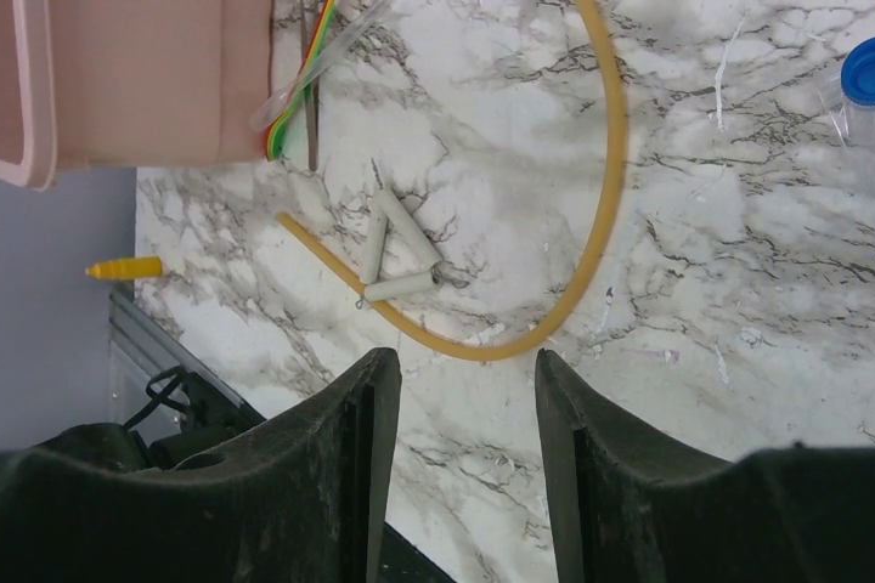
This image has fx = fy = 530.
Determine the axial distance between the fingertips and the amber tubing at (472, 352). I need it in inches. 3.2
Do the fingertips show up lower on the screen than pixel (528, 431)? Nope
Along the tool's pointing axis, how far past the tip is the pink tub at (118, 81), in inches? 7.3
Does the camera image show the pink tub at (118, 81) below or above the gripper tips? Above
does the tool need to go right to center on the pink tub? Nope
